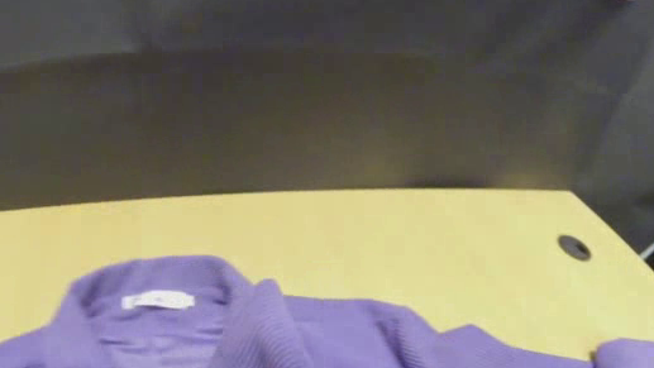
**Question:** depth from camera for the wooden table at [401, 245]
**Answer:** The depth is 414mm.

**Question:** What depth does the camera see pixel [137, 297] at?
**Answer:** 288mm from the camera.

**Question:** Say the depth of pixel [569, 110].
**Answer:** Somewhere near 492mm.

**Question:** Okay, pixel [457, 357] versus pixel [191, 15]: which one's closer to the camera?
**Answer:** Pixel [457, 357].

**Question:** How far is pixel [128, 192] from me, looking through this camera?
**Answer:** Somewhere near 425mm.

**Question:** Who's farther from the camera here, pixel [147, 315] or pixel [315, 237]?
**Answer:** I'd go with pixel [315, 237].

